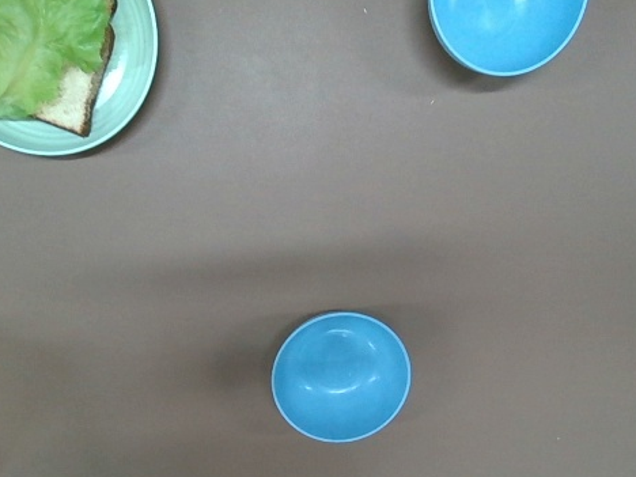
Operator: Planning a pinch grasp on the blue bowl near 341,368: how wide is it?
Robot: 0.135 metres
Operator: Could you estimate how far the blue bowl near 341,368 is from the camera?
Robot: About 0.553 metres.
